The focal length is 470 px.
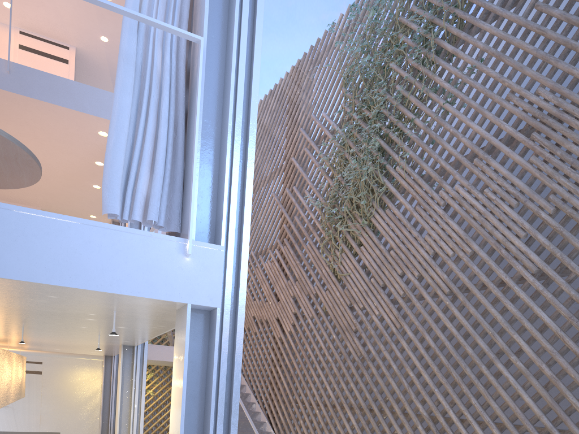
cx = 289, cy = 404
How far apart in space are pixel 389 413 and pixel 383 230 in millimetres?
1271

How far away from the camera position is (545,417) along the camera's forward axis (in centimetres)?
221

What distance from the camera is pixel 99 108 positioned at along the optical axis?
2.76m

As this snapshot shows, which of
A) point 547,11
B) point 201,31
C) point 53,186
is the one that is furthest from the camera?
point 53,186

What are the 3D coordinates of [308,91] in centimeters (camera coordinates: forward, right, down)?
(429, 17, -289)

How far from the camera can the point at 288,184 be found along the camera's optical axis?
4.50m

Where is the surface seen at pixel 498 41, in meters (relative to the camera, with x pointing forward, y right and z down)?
(2.58, 1.16, -2.01)

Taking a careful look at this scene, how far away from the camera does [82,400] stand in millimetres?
6283

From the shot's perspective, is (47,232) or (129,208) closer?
(47,232)

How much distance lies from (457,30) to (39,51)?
3.24 meters

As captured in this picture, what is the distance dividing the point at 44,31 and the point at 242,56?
12.1ft

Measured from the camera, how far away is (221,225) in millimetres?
1240

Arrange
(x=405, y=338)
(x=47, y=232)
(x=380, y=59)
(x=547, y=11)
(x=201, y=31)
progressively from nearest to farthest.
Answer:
(x=47, y=232)
(x=201, y=31)
(x=547, y=11)
(x=380, y=59)
(x=405, y=338)

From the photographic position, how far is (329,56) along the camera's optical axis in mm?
3988

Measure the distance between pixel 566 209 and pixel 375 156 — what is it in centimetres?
153

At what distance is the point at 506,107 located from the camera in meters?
2.45

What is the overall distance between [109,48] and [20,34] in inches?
26.3

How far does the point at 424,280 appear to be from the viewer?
15.9ft

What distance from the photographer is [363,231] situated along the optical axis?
3413 mm

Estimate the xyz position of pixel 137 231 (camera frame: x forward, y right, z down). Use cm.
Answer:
(115, -38, -42)

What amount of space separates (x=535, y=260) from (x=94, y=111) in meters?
2.62

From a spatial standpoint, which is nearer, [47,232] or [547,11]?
[47,232]

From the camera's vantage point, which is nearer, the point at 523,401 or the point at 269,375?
the point at 523,401
